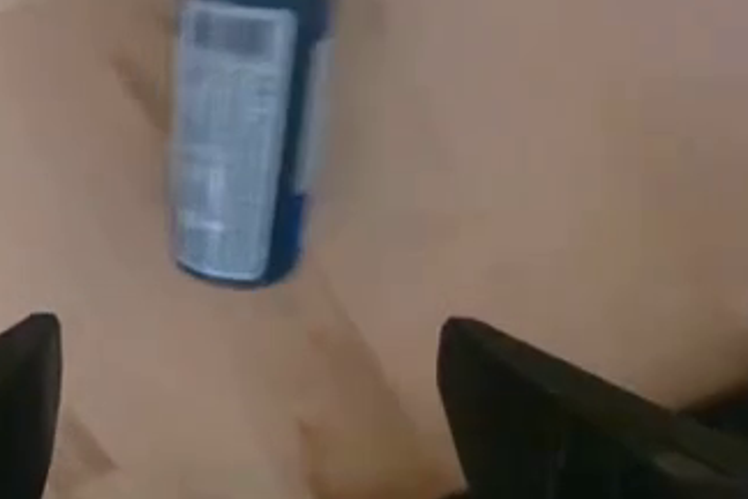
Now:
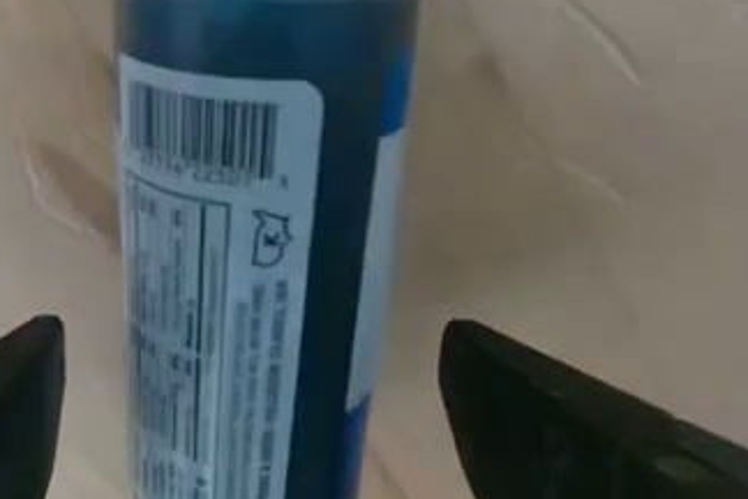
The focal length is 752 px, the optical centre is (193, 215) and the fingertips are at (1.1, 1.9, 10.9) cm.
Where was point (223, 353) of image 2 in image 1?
[235, 156]
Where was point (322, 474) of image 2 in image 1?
[282, 232]
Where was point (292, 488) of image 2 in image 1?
[271, 243]
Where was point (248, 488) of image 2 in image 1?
[246, 237]
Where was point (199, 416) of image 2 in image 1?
[221, 194]
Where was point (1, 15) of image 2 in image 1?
out of view
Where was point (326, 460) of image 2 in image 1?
[284, 224]
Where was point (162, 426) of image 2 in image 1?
[197, 204]
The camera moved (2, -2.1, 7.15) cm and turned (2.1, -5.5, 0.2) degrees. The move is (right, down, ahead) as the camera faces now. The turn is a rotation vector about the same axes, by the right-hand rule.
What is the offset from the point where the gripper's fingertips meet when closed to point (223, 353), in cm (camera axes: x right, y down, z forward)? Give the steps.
Match in image 1: (235, 156)
Lens distortion: small
Corrected for the turn = (235, 156) rotated by (-2.1, 5.5, -0.2) degrees = (308, 183)
Disparity in y = 183 - 353 = -170 px
Pixels from centre = 183 - 215 = -32 px
Depth = (focal length × move down - pixels from centre × move ahead) / disparity = (752 × (-2.1) - (-32) × 7.15) / (-170) = (-1579.2 - (-228.8)) / (-170) = -1350.4 / (-170) = 7.9 cm
Right of the camera = (x - centre x) × depth / focal length = (223 - 193) × 7.9 / 752 = 0.3 cm
Down from the camera = (y - centre y) × depth / focal length = (353 - 215) × 7.9 / 752 = 1.4 cm
Offset = (right, down, depth) - fingertips = (0.3, 1.4, 7.9) - (1.1, 1.9, 10.9) = (-0.8, -0.5, -3.0) cm
Would the fingertips close on that exact spot? maybe
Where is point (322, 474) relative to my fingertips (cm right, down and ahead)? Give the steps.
Match in image 1: (282, 232)
Lens distortion: small
Corrected for the turn = (282, 232) rotated by (-2.1, 5.5, -0.2) degrees = (357, 260)
Disparity in y = 260 - 474 = -214 px
Pixels from centre = 260 - 215 = 45 px
Depth = (focal length × move down - pixels from centre × move ahead) / disparity = (752 × (-2.1) - 45 × 7.15) / (-214) = (-1579.2 - 321.75) / (-214) = -1900.95 / (-214) = 8.9 cm
Right of the camera = (x - centre x) × depth / focal length = (322 - 193) × 8.9 / 752 = 1.5 cm
Down from the camera = (y - centre y) × depth / focal length = (474 - 215) × 8.9 / 752 = 3.1 cm
Offset = (right, down, depth) - fingertips = (1.5, 3.1, 8.9) - (1.1, 1.9, 10.9) = (0.4, 1.2, -2.0) cm
Would the fingertips close on that exact spot? yes
